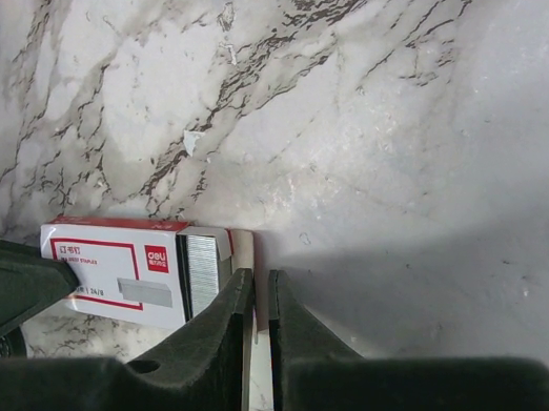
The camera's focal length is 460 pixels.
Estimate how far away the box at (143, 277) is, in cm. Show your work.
True size ≈ 4.1 cm
Endpoints: (139, 323), (148, 220)
Size in pixels = √((148 − 139)² + (323 − 220)²) = 103 px
Distance = focal length × true size ÷ size in pixels = 460 × 4.1 ÷ 103 = 18.3 cm
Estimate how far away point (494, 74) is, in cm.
10.7
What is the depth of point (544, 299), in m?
0.111
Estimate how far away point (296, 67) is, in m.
0.135
